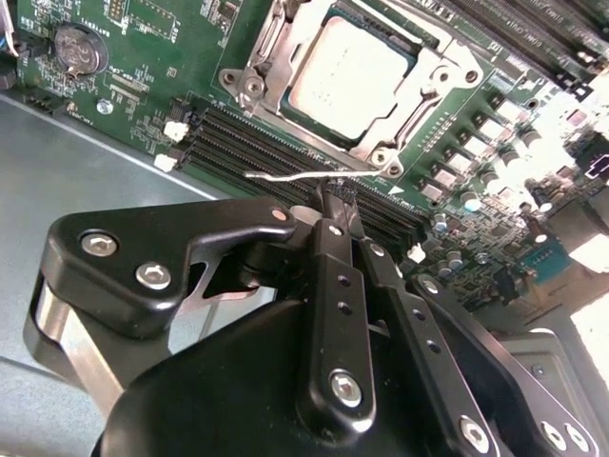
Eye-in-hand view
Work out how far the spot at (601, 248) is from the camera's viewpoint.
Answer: Maybe 18.0 cm.
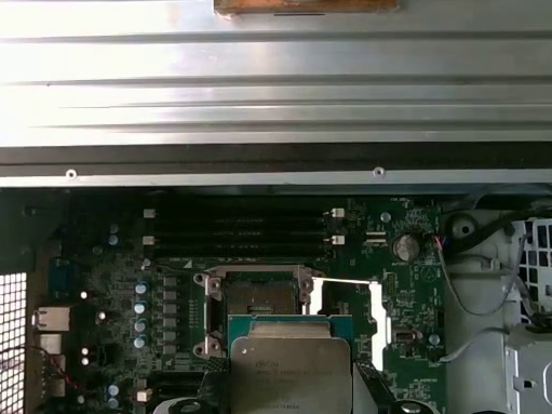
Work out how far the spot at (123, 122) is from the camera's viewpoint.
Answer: Maybe 36.5 cm.
